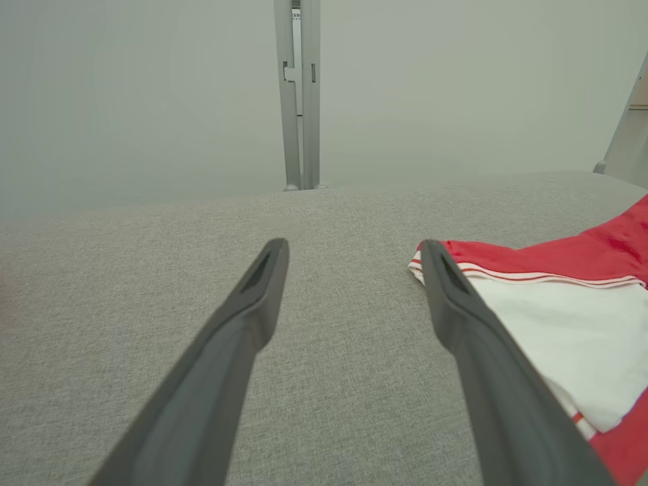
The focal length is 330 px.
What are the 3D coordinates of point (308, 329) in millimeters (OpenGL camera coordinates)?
(-11, -63, -244)

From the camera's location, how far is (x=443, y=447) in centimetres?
18.2

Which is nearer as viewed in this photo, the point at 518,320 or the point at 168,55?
the point at 518,320

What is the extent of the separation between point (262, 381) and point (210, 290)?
0.322 ft

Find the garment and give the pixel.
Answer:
(588, 324)

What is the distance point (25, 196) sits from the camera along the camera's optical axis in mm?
668

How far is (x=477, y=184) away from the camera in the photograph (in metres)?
0.490

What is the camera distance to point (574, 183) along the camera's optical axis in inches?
19.82

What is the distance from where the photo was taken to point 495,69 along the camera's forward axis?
741mm

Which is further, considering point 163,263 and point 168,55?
point 168,55

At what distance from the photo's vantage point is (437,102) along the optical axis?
2.466 ft

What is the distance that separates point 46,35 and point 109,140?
0.616ft

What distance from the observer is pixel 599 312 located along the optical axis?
24.2cm

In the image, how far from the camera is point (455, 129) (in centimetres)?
80.2

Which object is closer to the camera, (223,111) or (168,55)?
(168,55)

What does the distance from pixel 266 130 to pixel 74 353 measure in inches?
22.76

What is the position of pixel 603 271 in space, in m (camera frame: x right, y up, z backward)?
(0.252, -0.026, -0.278)

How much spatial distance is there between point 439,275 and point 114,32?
2.353 ft
